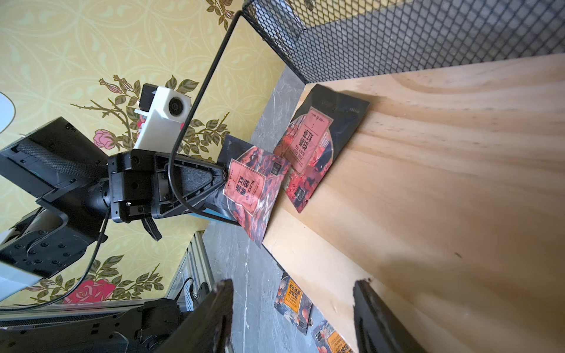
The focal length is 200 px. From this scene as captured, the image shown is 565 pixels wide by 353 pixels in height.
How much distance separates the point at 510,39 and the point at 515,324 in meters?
0.107

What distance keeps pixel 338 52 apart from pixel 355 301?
153 mm

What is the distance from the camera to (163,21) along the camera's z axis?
1.625 feet

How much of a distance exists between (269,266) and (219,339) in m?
0.325

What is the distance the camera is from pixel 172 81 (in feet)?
1.790

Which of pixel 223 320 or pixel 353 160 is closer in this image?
pixel 223 320

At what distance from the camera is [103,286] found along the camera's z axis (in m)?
0.629

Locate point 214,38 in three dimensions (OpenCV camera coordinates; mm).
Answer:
(-211, -367, 563)

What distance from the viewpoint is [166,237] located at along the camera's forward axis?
68.2 cm

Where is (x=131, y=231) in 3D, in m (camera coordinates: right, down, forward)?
(-0.489, 0.158, 0.616)

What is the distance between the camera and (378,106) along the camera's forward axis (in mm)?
131

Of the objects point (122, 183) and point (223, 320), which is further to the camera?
point (122, 183)

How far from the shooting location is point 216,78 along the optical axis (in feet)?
1.969

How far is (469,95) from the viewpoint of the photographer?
9.7 centimetres

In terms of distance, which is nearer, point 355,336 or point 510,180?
point 510,180

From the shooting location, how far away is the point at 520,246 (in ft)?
0.227

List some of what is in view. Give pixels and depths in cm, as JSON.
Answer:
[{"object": "red tea bag", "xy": [253, 189], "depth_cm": 17.6}]

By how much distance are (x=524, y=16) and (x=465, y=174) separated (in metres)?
0.063
